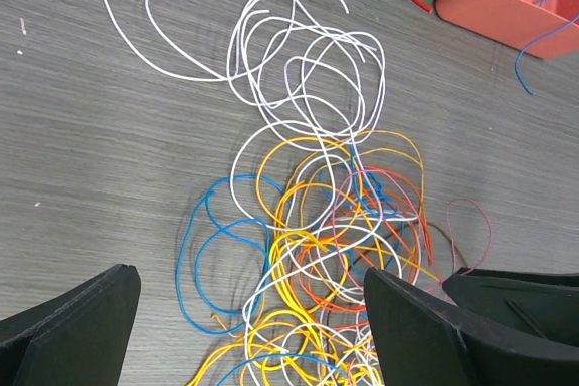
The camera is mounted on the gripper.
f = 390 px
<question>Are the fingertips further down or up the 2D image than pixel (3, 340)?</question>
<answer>Up.</answer>
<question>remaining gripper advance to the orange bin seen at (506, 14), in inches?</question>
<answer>12.1</answer>
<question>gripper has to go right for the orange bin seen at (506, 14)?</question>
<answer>Yep.</answer>
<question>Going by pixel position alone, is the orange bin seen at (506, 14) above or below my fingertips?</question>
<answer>Above.</answer>
